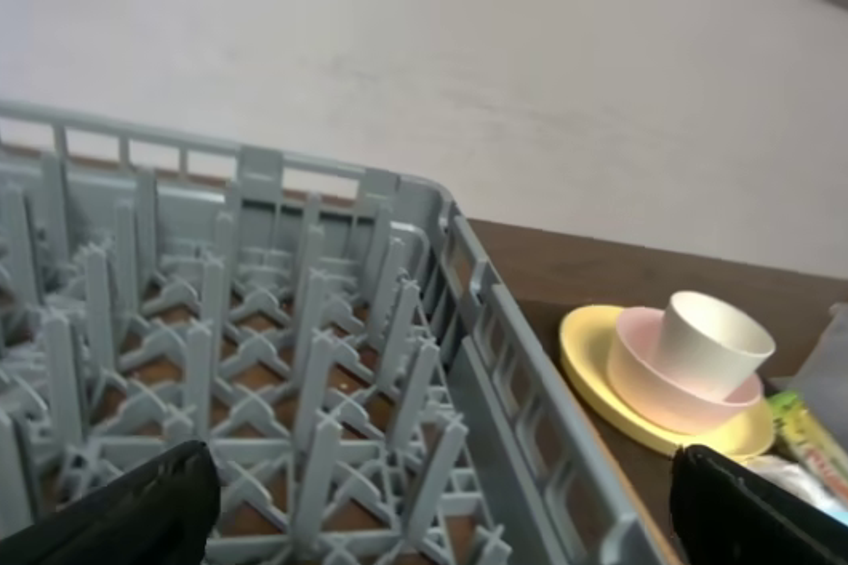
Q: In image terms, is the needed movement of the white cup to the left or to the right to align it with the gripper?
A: left
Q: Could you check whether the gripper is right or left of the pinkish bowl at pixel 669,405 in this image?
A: left
